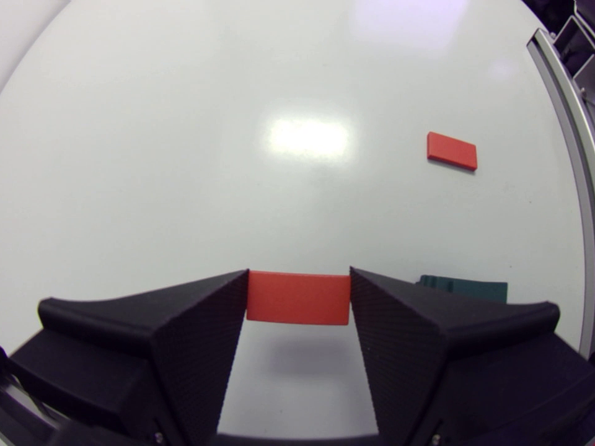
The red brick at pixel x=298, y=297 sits 5.5 inches from the camera.
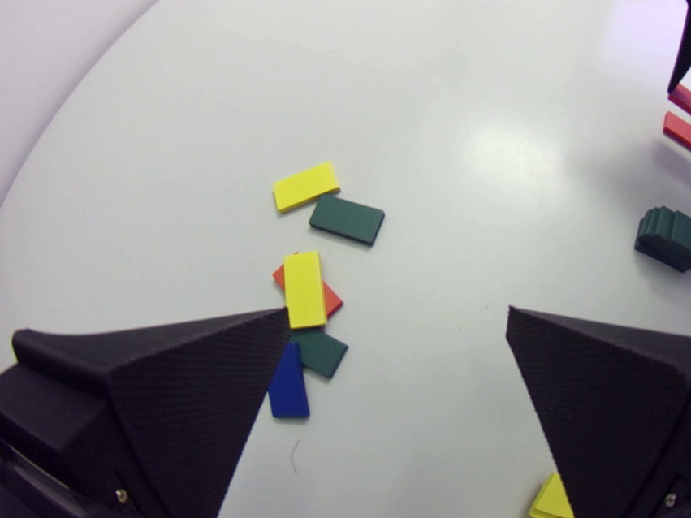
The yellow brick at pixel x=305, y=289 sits 7.9 inches from the camera.
